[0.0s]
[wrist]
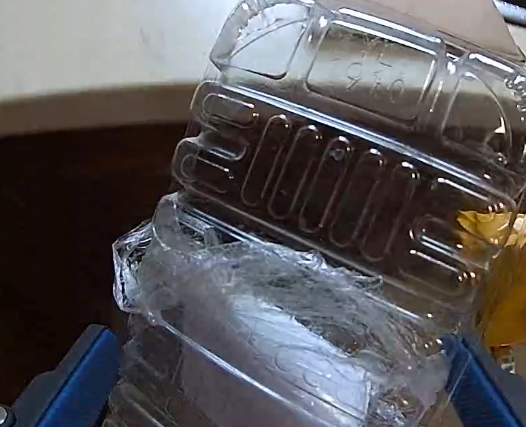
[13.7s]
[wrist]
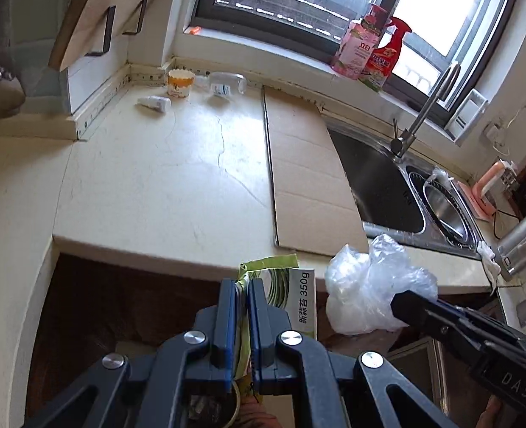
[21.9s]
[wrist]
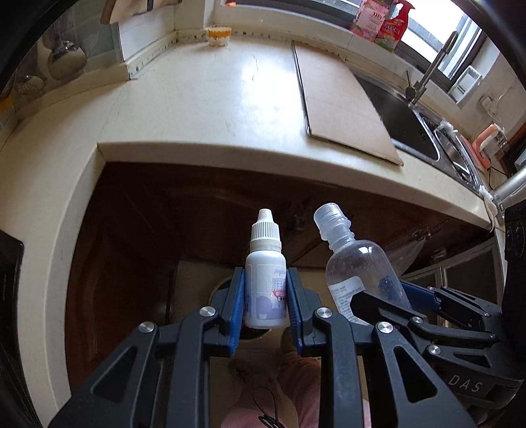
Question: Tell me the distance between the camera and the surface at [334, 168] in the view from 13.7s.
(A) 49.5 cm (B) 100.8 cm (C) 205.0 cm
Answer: (A) 49.5 cm

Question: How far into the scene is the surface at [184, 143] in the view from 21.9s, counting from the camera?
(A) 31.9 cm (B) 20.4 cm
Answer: (B) 20.4 cm

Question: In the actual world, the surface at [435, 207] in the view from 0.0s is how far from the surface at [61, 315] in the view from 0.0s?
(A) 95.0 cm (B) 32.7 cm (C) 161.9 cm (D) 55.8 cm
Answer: (D) 55.8 cm

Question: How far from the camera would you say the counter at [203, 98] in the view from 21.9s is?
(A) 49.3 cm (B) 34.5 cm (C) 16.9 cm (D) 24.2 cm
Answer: (D) 24.2 cm

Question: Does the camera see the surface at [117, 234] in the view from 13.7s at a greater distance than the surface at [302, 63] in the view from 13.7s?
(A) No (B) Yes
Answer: (A) No

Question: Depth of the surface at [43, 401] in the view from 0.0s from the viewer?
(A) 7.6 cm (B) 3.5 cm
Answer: (A) 7.6 cm

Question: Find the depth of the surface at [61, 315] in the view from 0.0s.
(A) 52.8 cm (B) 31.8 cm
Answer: (A) 52.8 cm

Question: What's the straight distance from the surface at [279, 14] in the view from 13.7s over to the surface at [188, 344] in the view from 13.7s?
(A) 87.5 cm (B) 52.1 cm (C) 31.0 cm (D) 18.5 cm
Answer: (A) 87.5 cm

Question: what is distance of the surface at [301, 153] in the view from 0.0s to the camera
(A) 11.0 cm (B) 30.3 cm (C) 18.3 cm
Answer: (A) 11.0 cm

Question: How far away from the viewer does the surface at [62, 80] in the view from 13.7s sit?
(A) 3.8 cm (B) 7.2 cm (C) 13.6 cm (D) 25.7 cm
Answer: (D) 25.7 cm

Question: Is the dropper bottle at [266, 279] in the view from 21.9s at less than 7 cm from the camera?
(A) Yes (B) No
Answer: (B) No

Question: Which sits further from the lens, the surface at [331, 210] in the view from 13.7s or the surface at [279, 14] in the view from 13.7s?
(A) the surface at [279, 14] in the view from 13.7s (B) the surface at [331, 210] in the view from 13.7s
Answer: (A) the surface at [279, 14] in the view from 13.7s

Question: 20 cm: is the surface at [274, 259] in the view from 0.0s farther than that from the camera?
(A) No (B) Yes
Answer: (A) No

